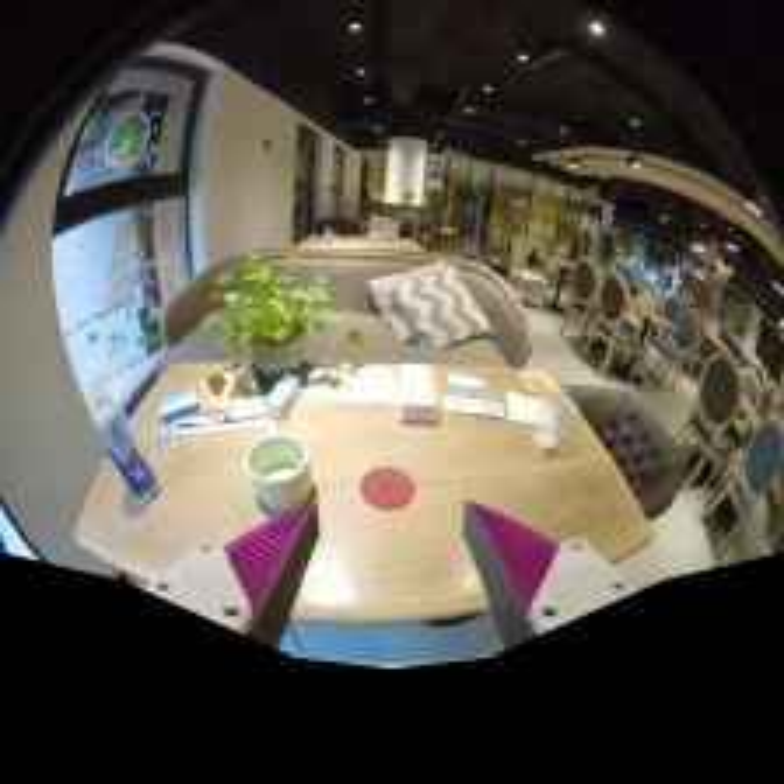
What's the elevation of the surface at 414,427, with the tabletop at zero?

0 inches.

